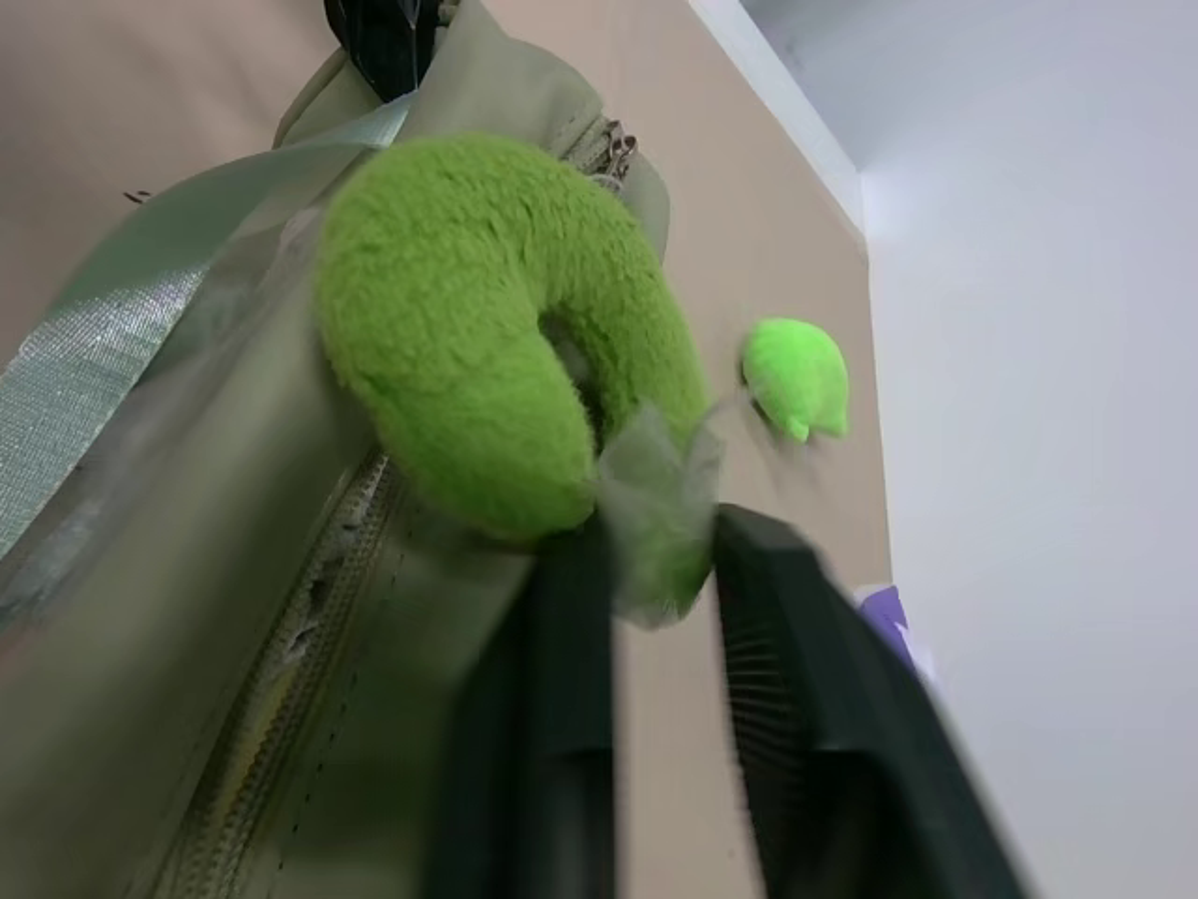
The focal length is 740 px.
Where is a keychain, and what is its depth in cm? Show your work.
Location: (798, 375)
Endpoints: (794, 321), (794, 439)
Size in pixels = 439 − 321 = 118 px
Physical size ≈ 7.6 cm
Distance = focal length × physical size / size in pixels = 740 × 7.6 / 118 = 47.7 cm
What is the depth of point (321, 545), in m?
0.097
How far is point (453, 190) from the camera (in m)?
0.086
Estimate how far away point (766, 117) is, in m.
0.680
